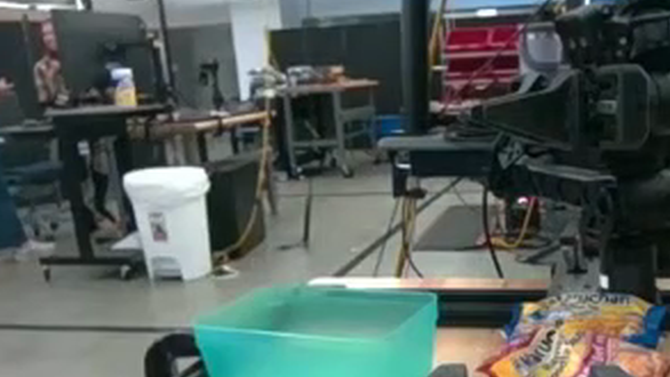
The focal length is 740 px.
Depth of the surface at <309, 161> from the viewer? 6.134 meters
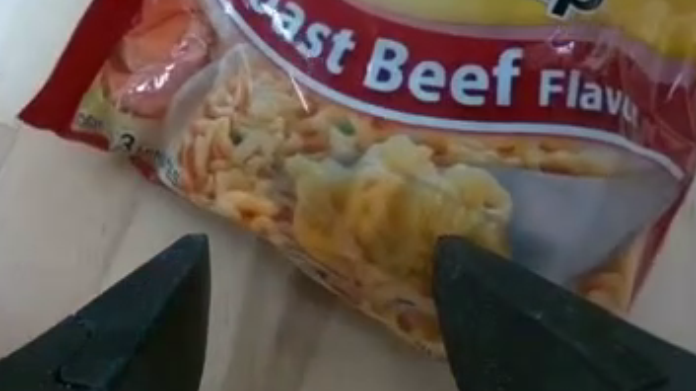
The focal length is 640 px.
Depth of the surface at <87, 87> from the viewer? 0.146 meters
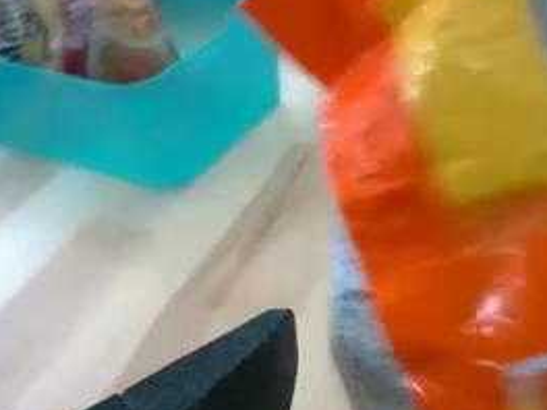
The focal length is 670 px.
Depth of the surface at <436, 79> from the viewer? 0.082 meters
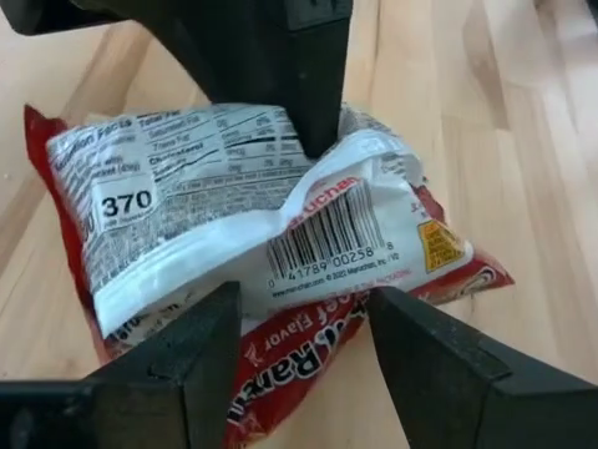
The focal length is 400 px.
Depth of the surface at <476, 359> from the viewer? 0.067 meters
